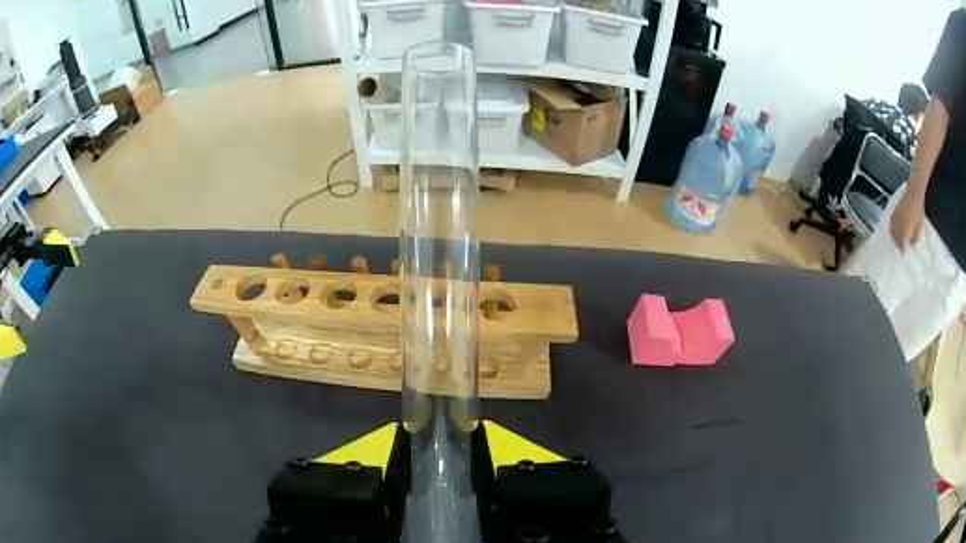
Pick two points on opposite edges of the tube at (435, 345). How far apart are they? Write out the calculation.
Physical size: about 2.0 cm
Opposite edges: (401, 346), (476, 345)
Size in pixels = sqrt((476 - 401)^2 + (346 - 345)^2) = 75 px
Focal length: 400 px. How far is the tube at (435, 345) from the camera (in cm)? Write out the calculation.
Depth = focal length * physical size / size in pixels = 400 * 2.0 / 75 = 10.7 cm
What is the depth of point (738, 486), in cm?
21.0
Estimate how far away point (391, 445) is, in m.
0.092
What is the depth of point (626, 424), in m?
0.254
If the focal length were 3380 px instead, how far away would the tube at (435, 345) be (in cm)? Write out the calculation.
Depth = focal length * physical size / size in pixels = 3380 * 2.0 / 75 = 90.1 cm
